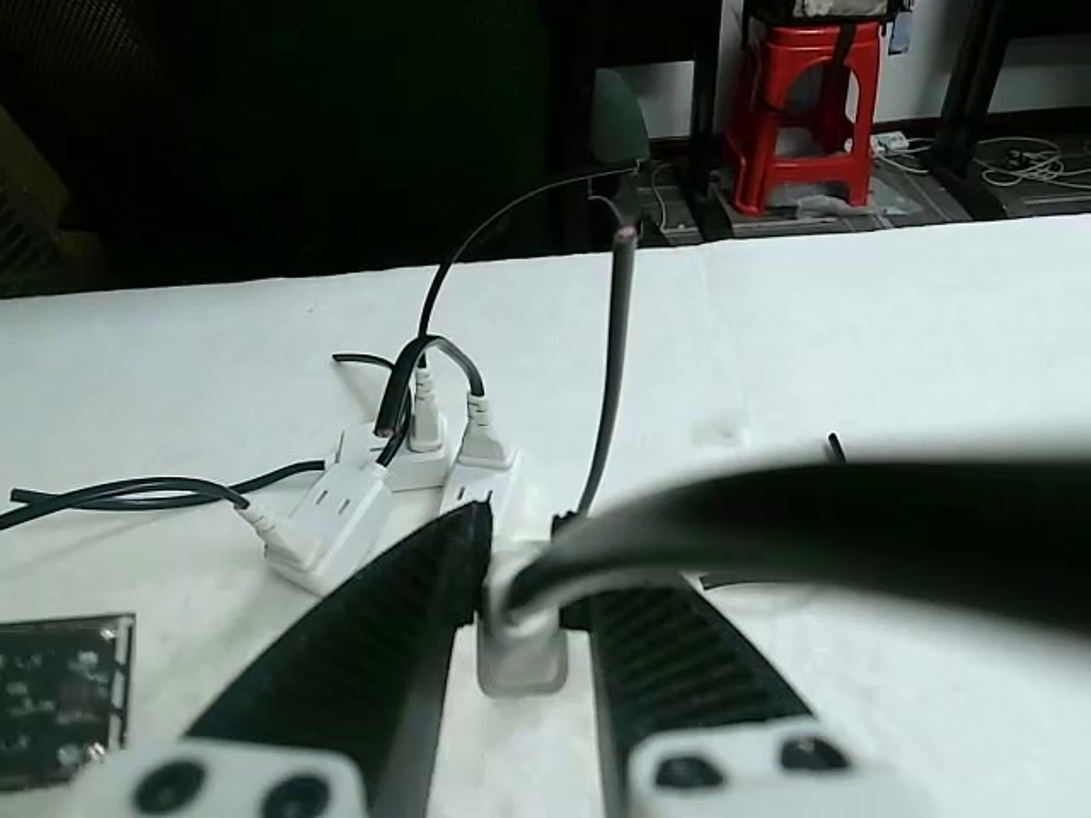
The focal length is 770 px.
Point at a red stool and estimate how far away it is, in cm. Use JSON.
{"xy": [790, 51], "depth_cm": 134.7}
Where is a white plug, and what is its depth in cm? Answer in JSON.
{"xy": [328, 541], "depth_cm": 29.0}
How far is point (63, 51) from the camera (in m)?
0.492
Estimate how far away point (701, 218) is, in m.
1.641
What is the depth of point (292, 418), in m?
0.383
